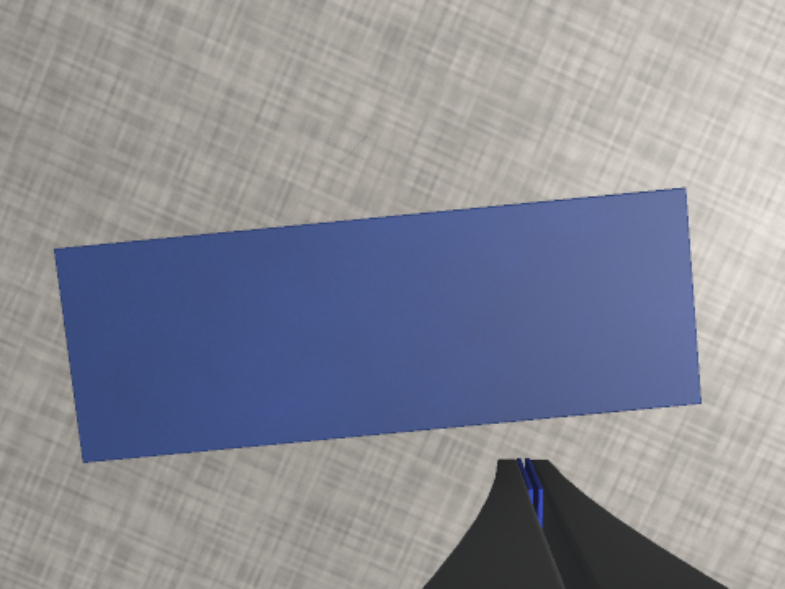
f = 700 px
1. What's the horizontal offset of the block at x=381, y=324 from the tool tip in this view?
left 3.1 centimeters
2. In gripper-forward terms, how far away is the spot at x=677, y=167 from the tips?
~1.2 centimeters
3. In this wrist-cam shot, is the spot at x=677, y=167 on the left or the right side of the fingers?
right
